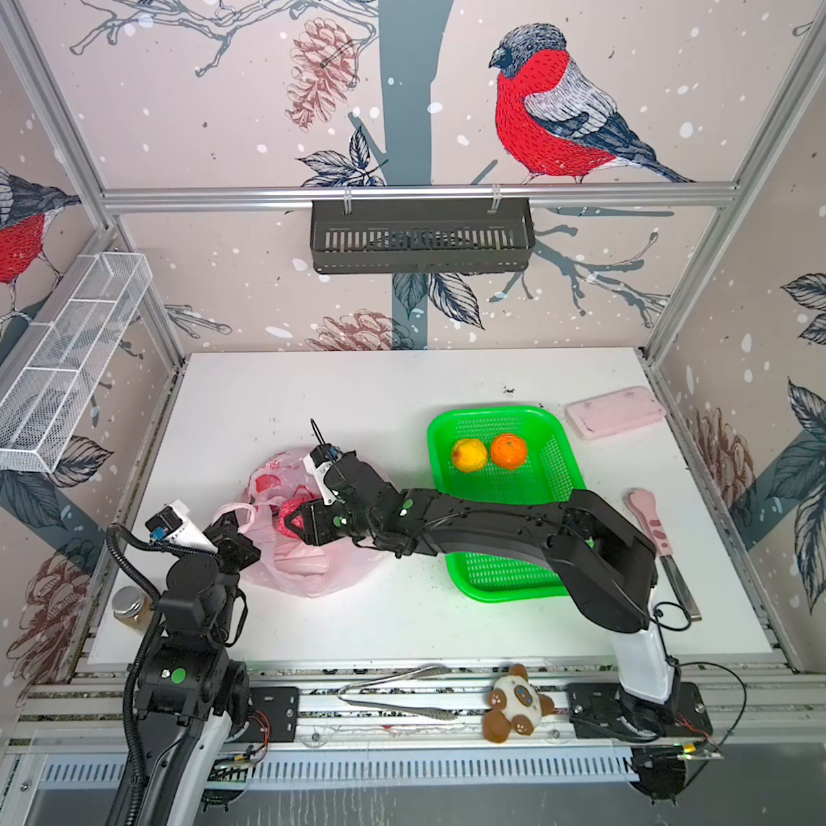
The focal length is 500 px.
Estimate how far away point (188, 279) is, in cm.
113.8
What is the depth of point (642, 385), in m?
1.187
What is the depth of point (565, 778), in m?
0.696
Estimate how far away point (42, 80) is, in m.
0.798
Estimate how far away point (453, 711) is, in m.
0.759
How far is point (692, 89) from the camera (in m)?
0.852
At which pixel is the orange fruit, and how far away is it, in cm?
(508, 450), 98.7 cm
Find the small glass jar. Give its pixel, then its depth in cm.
(132, 600), 75.0 cm
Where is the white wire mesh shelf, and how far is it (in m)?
(29, 420), 0.722 m
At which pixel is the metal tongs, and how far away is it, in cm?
(430, 671), 78.2 cm
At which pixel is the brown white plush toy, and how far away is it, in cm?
(517, 705), 72.5 cm
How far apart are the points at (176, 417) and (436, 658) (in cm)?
76.1
